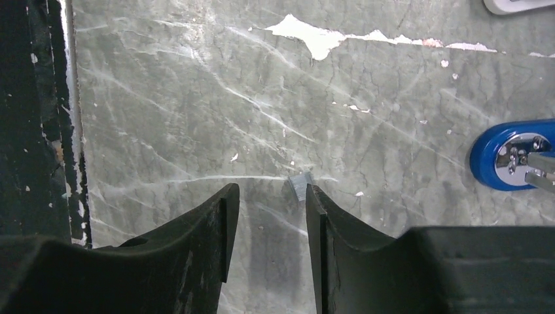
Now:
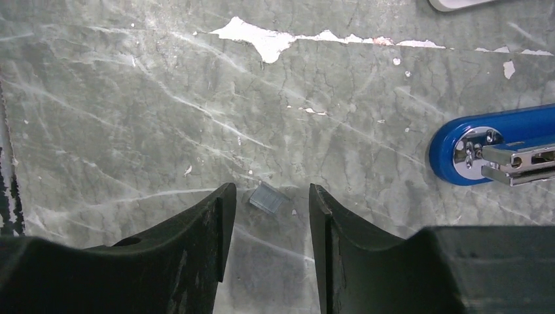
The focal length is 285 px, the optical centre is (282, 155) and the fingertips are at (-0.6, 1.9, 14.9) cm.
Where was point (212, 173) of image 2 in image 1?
[256, 161]
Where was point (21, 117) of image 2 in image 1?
[92, 100]
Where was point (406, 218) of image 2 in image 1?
[440, 219]
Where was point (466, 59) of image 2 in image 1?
[518, 63]
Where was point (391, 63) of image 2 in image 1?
[438, 65]
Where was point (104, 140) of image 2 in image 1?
[161, 125]
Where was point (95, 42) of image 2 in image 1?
[160, 35]
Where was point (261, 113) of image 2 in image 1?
[307, 108]
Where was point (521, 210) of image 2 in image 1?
out of view
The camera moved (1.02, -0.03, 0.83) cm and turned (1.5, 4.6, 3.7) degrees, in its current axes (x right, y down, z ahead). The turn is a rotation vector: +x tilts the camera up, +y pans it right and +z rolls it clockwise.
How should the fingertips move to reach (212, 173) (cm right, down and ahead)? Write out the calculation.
Match in image 1: (256, 161)
Lens distortion: small
Without the rotation = (256, 161) rotated by (-1.5, -4.6, -3.7) degrees = (233, 171)
Disparity in x = 233 - 212 = 21 px
Pixels from centre = 233 - 282 = -49 px
Depth = (focal length * move right - pixels from centre * move ahead) / disparity = (285 * 1.02 - (-49) * 0.83) / 21 = (290.7 - (-40.67)) / 21 = 331.37 / 21 = 15.8 cm
Right of the camera = (x - centre x) * depth / focal length = (212 - 282) * 15.8 / 285 = -3.9 cm
Down from the camera = (y - centre y) * depth / focal length = (173 - 155) * 15.8 / 285 = 1.0 cm
Offset = (right, down, depth) - fingertips = (-3.9, 1.0, 15.8) - (-0.6, 1.9, 14.9) = (-3.3, -0.9, 0.9) cm
Would the fingertips close on that exact spot? maybe
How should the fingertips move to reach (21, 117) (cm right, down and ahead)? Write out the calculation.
Match in image 1: (92, 100)
Lens distortion: small
Without the rotation = (92, 100) rotated by (-1.5, -4.6, -3.7) degrees = (55, 118)
Disparity in x = 55 - 21 = 34 px
Pixels from centre = 55 - 282 = -227 px
Depth = (focal length * move right - pixels from centre * move ahead) / disparity = (285 * 1.02 - (-227) * 0.83) / 34 = (290.7 - (-188.41)) / 34 = 479.11 / 34 = 14.1 cm
Right of the camera ≈ -13.1 cm
Down from the camera ≈ -1.9 cm
Offset = (right, down, depth) - fingertips = (-13.1, -1.9, 14.1) - (-0.6, 1.9, 14.9) = (-12.5, -3.8, -0.8) cm
Would the fingertips close on that exact spot? no
